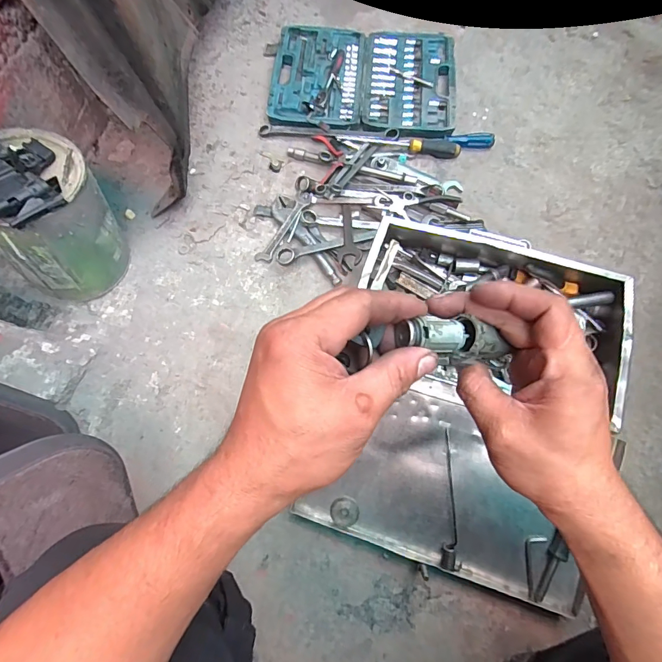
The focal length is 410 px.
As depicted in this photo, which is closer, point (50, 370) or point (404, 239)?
point (50, 370)

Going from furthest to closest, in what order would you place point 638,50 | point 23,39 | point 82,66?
point 638,50 → point 23,39 → point 82,66

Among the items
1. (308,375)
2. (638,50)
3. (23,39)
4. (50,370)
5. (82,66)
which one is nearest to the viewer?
(308,375)

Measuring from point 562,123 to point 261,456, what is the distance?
41.26 inches

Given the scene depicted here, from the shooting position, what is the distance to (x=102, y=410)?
0.63 meters

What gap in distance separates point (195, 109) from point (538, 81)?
79.3 cm

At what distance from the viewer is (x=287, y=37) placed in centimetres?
95.5

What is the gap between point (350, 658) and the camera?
1.785 ft

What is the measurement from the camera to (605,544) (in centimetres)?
22.0

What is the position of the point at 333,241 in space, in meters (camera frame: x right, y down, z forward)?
(0.005, -0.168, 0.759)

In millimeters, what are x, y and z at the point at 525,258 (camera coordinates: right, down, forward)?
(318, -118, 666)

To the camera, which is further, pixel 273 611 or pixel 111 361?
pixel 111 361

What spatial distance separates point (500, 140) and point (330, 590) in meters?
0.91

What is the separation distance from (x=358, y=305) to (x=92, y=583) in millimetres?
185

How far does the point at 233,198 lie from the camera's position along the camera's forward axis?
0.80 metres

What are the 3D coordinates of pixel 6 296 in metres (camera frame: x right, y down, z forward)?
(-0.551, -0.059, 0.690)

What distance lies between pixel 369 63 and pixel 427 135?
9.57 inches

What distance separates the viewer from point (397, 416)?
57.5cm

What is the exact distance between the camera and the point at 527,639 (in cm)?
54.0

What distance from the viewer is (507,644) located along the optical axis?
542 mm

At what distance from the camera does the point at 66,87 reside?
0.74 metres

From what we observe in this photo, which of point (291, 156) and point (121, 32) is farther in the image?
point (291, 156)

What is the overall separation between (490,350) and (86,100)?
90.1 centimetres
